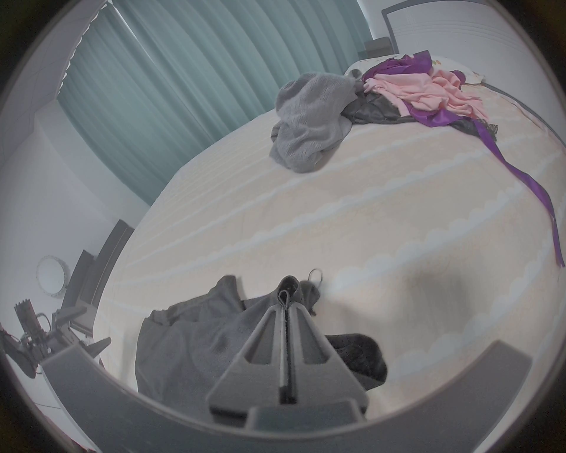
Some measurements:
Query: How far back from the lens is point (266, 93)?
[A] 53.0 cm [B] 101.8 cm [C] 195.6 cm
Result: B
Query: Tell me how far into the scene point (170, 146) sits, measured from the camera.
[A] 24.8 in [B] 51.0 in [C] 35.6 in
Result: B
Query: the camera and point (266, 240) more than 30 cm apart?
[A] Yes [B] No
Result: B
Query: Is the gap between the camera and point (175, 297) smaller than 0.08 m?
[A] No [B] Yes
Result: A
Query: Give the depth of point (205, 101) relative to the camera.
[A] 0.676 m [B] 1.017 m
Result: B
